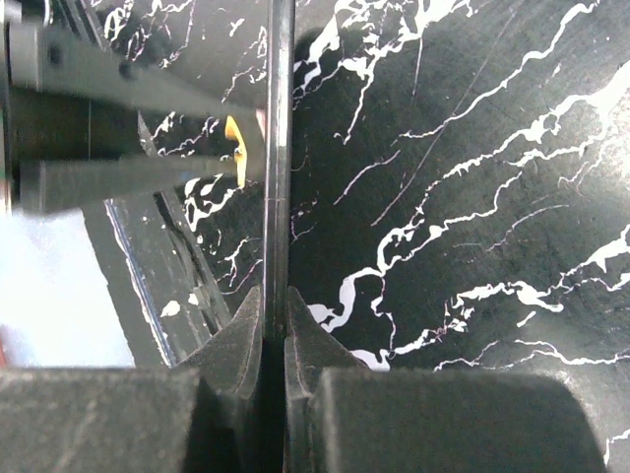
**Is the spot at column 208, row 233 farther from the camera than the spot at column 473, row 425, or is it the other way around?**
Probably the spot at column 208, row 233.

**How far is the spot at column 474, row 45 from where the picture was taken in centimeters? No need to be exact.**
23 centimeters, roughly.

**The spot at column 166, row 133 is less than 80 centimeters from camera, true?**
Yes.

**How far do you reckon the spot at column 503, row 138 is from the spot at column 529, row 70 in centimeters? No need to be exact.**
It comes to 3 centimeters.

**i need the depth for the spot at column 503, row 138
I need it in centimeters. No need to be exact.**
Roughly 23 centimeters.

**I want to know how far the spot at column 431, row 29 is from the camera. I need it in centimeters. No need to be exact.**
It's about 24 centimeters away.

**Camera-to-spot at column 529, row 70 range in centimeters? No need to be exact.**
The depth is 22 centimeters.

